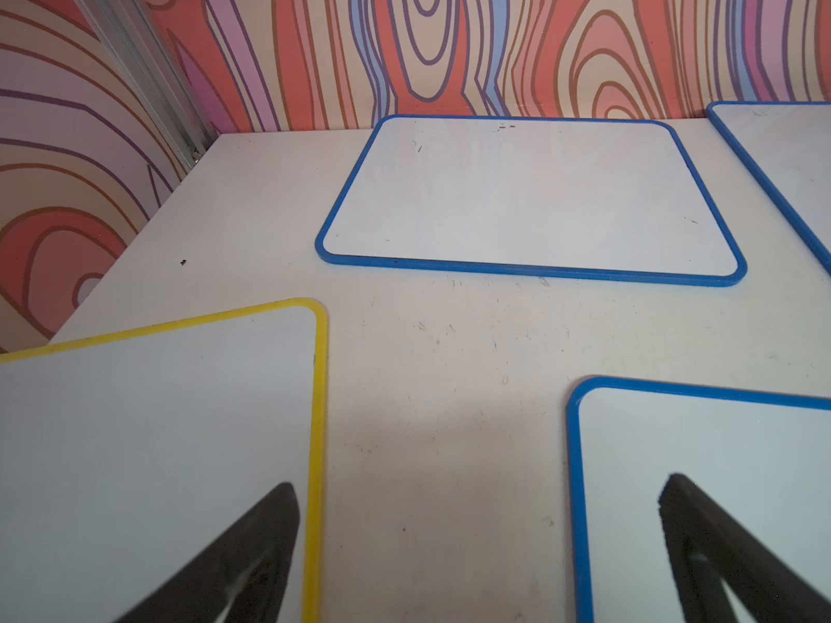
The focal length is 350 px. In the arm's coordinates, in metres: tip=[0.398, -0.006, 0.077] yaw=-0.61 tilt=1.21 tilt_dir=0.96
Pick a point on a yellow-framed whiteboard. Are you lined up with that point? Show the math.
Yellow-framed whiteboard: at (128, 431)
Where the gripper would land if lowered straight down: (467, 550)
Gap right in the image: about -0.171 m
Gap up in the image: about 0.048 m
Image right, in the arm's axes = (cos(yaw), sin(yaw)) = (cos(-0.61), sin(-0.61)) = (0.820, -0.573)
Image up, in the arm's axes = (-sin(yaw), cos(yaw)) = (0.573, 0.820)
Move = gap right * image right + gap up * image up = -0.171 * (0.820, -0.573) + 0.048 * (0.573, 0.820) = (-0.113, 0.137) m
Target = tip + move = (0.398, -0.006) + (-0.113, 0.137) = (0.285, 0.131) m
Length of the move = sqrt((-0.113)^2 + 0.137^2) = 0.178 m
Lined up (within 0.02 m)? 0.178 >= 0.02, so no
